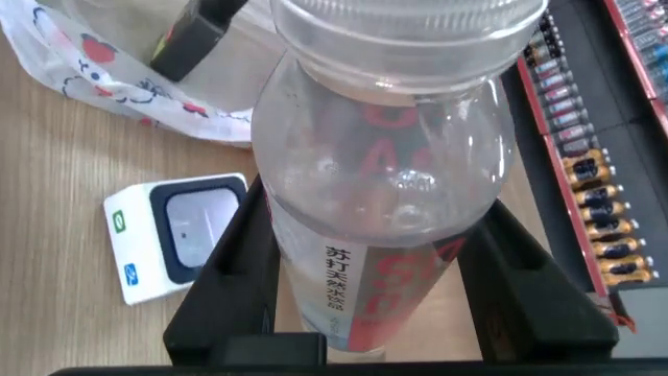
Question: Give me the range from the camera to pixel (222, 190). (in cm)
Answer: approx. 32.9 centimeters

Question: Find the real distance, not the image one, between pixel (81, 19) and pixel (247, 48). (in cm)
Answer: approx. 19.2 centimeters

Question: How far into the scene is pixel (439, 327), counting from the camera? (in cm)
Answer: approx. 49.7 centimeters

Question: Estimate the camera's range to pixel (81, 19). (in cm)
Answer: approx. 32.6 centimeters

